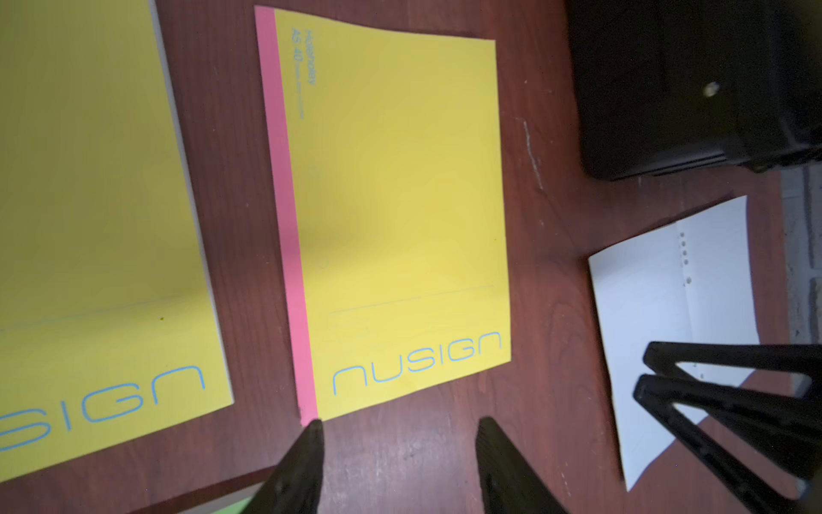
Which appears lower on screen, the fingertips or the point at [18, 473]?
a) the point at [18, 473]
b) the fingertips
a) the point at [18, 473]
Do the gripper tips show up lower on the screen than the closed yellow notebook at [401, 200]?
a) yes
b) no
a) yes
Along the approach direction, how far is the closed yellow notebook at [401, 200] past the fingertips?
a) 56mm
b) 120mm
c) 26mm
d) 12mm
b) 120mm
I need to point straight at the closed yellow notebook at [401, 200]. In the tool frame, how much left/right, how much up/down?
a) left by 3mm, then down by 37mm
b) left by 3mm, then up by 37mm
b) left by 3mm, then up by 37mm
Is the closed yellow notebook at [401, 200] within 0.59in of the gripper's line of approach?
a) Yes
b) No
b) No
